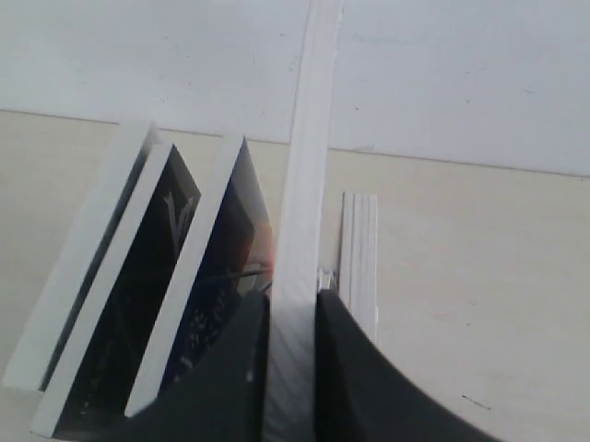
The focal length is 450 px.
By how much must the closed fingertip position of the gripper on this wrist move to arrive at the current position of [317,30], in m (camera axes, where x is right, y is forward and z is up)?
(0.008, 0.012, 0.081)

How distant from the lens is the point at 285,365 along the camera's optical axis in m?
0.094

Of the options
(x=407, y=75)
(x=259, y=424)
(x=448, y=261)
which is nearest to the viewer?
(x=259, y=424)

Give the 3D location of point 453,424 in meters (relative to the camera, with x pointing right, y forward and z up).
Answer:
(0.022, 0.064, -0.031)

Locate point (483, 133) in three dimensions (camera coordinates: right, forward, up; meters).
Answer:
(0.183, 0.441, 0.066)

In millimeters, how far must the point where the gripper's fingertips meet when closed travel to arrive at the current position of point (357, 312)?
77

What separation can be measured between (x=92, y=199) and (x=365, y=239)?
0.444 ft

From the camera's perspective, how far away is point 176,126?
52.1 centimetres

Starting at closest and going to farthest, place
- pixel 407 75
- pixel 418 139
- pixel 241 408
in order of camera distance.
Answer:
pixel 241 408
pixel 407 75
pixel 418 139

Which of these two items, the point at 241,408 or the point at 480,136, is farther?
the point at 480,136

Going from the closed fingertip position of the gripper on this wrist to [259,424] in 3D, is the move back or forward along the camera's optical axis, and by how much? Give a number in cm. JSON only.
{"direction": "back", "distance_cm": 3.1}

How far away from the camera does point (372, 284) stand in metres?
0.198

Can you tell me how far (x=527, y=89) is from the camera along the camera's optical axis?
387 mm

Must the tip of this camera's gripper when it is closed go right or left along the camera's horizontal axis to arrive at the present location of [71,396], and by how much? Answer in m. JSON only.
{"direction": "left", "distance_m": 0.088}

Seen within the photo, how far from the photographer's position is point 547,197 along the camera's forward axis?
458 millimetres

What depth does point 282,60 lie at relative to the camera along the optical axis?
1.336ft

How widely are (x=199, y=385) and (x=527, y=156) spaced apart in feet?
1.521

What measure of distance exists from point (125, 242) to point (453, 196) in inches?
13.77

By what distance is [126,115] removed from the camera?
519 mm

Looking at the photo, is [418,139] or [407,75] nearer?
[407,75]

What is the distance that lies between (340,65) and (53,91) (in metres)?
0.324

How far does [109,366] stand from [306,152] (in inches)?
5.95

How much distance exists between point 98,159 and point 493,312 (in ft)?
1.428

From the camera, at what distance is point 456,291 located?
0.414 meters

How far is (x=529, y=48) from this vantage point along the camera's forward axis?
1.159ft

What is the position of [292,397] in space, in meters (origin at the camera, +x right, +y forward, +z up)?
(0.000, 0.092, -0.039)

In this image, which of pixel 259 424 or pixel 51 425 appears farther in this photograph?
pixel 51 425
